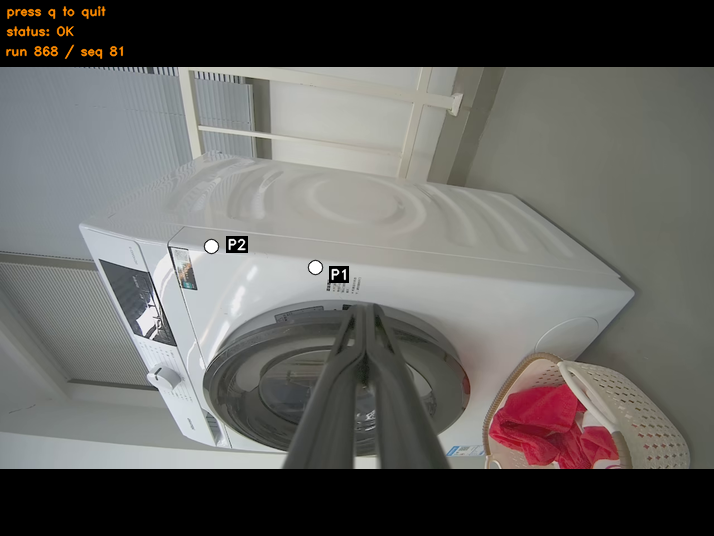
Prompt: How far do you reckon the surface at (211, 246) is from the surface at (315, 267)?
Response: 14.3 centimetres

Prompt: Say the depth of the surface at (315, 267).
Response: 37.6 centimetres

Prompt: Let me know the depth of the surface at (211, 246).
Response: 36.8 centimetres

